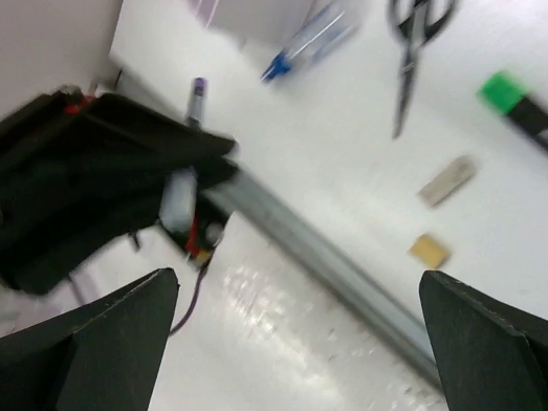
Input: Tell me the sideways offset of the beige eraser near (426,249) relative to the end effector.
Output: Right: 13 centimetres.
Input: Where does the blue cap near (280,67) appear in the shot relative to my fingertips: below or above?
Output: Above.
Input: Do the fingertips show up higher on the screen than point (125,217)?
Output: No.
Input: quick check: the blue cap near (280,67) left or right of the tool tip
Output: Left.
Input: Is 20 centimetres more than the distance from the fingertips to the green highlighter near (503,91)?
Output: No.
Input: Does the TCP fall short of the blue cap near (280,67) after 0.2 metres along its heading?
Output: Yes.
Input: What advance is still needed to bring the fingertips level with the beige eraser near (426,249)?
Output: 17 centimetres.
